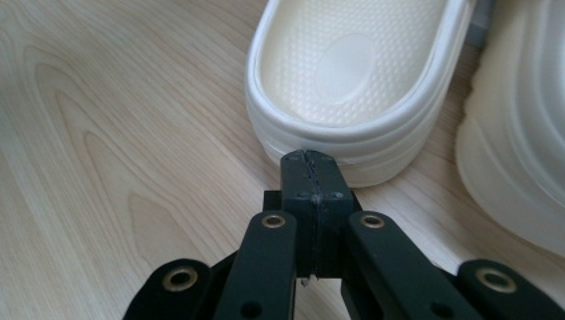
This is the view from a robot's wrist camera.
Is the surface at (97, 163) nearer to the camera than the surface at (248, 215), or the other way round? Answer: It looks like the surface at (248, 215) is nearer.
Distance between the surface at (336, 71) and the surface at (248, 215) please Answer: Roughly 7.8 cm.
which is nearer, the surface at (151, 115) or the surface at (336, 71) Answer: Going with the surface at (336, 71).
